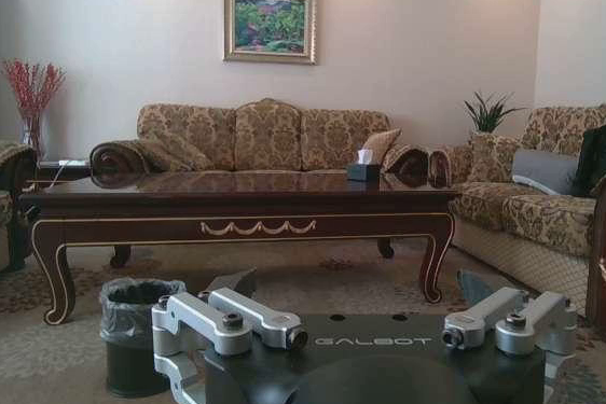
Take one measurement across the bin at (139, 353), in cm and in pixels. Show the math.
True span ≈ 33.8 cm
Edge pixels: (138, 397), (143, 280)
Span in pixels = √((143 - 138)² + (397 - 280)²) = 117 px
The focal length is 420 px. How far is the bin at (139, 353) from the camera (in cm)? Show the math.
Depth = focal length × true span / span in pixels = 420 × 33.8 / 117 = 121.3 cm
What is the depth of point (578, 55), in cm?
357.0
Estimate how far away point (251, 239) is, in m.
1.683
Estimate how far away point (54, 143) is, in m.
3.397
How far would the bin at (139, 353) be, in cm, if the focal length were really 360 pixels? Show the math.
Depth = focal length × true span / span in pixels = 360 × 33.8 / 117 = 104.0 cm
